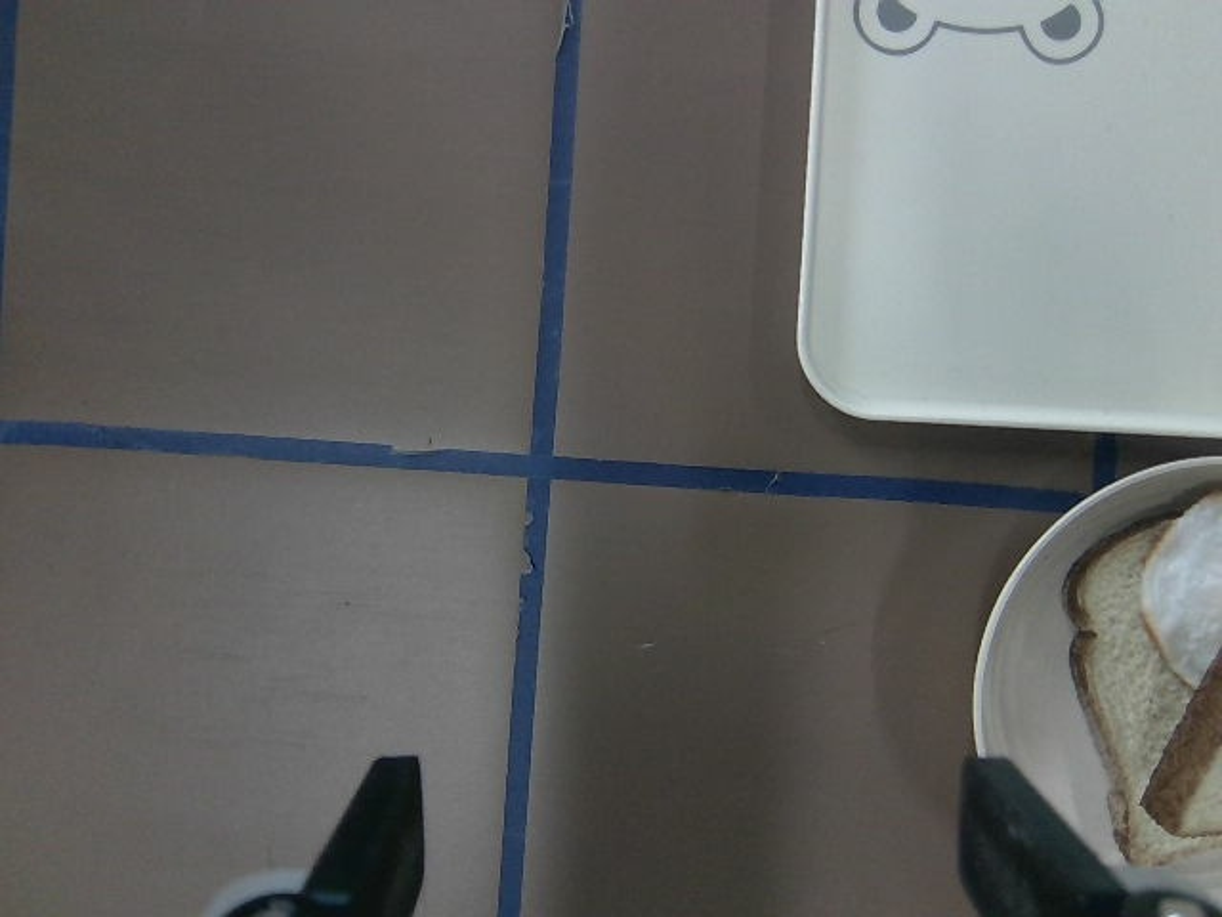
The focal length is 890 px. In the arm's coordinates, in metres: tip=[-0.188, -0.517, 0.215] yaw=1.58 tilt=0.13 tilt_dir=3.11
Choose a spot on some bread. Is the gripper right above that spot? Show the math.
Bread: at (1135, 702)
Where the gripper would land: (647, 603)
Error right in the picture: about 0.198 m
Error up in the picture: about -0.042 m
Picture right, in the arm's axes = (cos(yaw), sin(yaw)) = (cos(1.58), sin(1.58)) = (-0.009, 1.000)
Picture up, in the arm's axes = (-sin(yaw), cos(yaw)) = (-1.000, -0.009)
Move = error right * picture right + error up * picture up = 0.198 * (-0.009, 1.000) + (-0.042) * (-1.000, -0.009) = (0.040, 0.198) m
Target = tip + move = (-0.188, -0.517) + (0.040, 0.198) = (-0.148, -0.319) m
Length of the move = sqrt(0.040^2 + 0.198^2) = 0.202 m
Lined up (within 0.02 m)? 0.202 >= 0.02, so no
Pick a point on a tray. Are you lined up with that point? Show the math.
Tray: at (1012, 239)
Where the gripper would land: (647, 603)
Error right in the picture: about 0.157 m
Error up in the picture: about 0.151 m
Picture right, in the arm's axes = (cos(yaw), sin(yaw)) = (cos(1.58), sin(1.58)) = (-0.009, 1.000)
Picture up, in the arm's axes = (-sin(yaw), cos(yaw)) = (-1.000, -0.009)
Move = error right * picture right + error up * picture up = 0.157 * (-0.009, 1.000) + 0.151 * (-1.000, -0.009) = (-0.152, 0.156) m
Target = tip + move = (-0.188, -0.517) + (-0.152, 0.156) = (-0.340, -0.361) m
Length of the move = sqrt((-0.152)^2 + 0.156^2) = 0.218 m
Lined up (within 0.02 m)? 0.218 >= 0.02, so no
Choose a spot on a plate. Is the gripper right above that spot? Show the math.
Plate: at (1028, 717)
Where the gripper would land: (647, 603)
Error right in the picture: about 0.160 m
Error up in the picture: about -0.050 m
Picture right, in the arm's axes = (cos(yaw), sin(yaw)) = (cos(1.58), sin(1.58)) = (-0.009, 1.000)
Picture up, in the arm's axes = (-sin(yaw), cos(yaw)) = (-1.000, -0.009)
Move = error right * picture right + error up * picture up = 0.160 * (-0.009, 1.000) + (-0.050) * (-1.000, -0.009) = (0.049, 0.160) m
Target = tip + move = (-0.188, -0.517) + (0.049, 0.160) = (-0.139, -0.357) m
Length of the move = sqrt(0.049^2 + 0.160^2) = 0.167 m
Lined up (within 0.02 m)? 0.167 >= 0.02, so no
